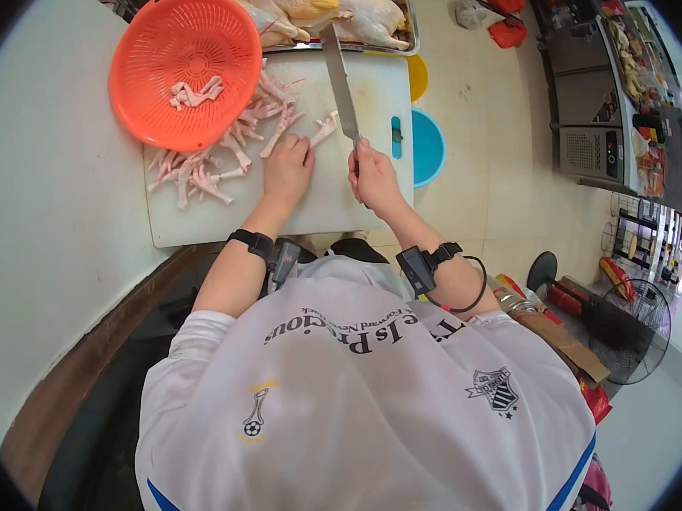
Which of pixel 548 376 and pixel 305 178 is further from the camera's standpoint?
pixel 305 178

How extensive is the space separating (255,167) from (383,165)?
0.269 m

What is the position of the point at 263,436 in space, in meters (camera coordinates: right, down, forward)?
(-0.058, 0.136, 0.155)

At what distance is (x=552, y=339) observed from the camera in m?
0.856

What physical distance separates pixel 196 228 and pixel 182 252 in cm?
23.0

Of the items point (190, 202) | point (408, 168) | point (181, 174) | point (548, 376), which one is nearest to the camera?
point (548, 376)

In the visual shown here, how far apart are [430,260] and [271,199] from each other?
0.913ft

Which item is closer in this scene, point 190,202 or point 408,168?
point 190,202

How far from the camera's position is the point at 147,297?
0.460 meters

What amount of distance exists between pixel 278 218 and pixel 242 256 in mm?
90

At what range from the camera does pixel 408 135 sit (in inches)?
20.62

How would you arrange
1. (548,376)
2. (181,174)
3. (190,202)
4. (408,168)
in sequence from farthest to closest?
1. (408,168)
2. (190,202)
3. (181,174)
4. (548,376)

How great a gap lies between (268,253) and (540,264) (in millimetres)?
2459

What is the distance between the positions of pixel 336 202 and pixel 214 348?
369 mm

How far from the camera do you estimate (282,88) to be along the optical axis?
453 mm

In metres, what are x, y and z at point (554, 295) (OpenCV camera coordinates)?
(2.098, 0.387, 1.904)

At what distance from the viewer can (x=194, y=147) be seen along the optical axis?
0.382m

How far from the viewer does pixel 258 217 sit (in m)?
0.410

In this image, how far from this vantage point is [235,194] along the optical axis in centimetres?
49.9

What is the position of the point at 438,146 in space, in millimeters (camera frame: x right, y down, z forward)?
(440, -489, 1046)

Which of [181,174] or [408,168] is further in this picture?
[408,168]

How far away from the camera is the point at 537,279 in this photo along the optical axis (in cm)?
191.6

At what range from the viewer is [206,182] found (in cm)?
44.6
